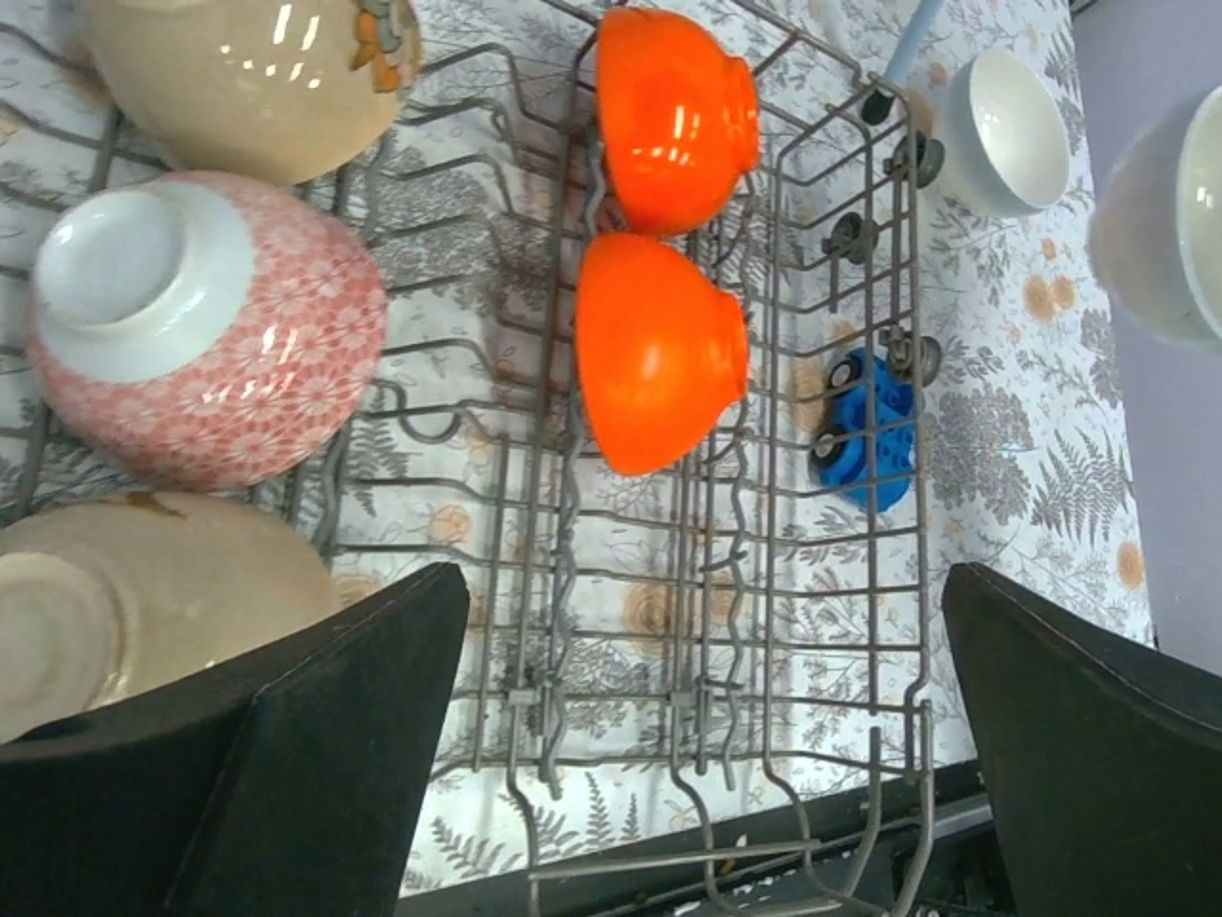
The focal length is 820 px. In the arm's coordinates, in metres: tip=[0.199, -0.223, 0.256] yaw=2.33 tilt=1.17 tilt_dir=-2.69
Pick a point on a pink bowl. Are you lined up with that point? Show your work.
Pink bowl: at (195, 331)
Where the gripper would land if lowered vertically: (372, 605)
Error right in the image ≈ -0.079 m
Error up in the image ≈ 0.076 m
Image right, in the arm's axes = (cos(yaw), sin(yaw)) = (cos(2.33), sin(2.33)) = (-0.688, 0.725)
Image up, in the arm's axes = (-sin(yaw), cos(yaw)) = (-0.725, -0.688)
Move = error right × image right + error up × image up = -0.079 × (-0.688, 0.725) + 0.076 × (-0.725, -0.688) = (-0.001, -0.110) m
New position = tip + move = (0.199, -0.223) + (-0.001, -0.110) = (0.198, -0.333) m
Length of the move = √((-0.001)² + (-0.110)²) = 0.110 m
Lined up (within 0.02 m)? 0.110 ≥ 0.02, so no
